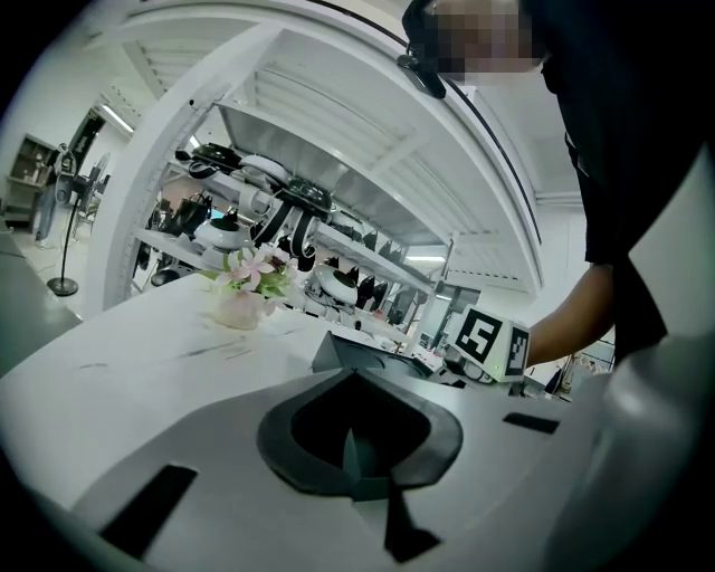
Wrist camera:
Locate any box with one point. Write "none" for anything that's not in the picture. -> column 358, row 358
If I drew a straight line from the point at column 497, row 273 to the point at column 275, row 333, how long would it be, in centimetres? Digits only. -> 443.6
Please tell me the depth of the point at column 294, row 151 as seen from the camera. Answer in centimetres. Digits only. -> 86.1
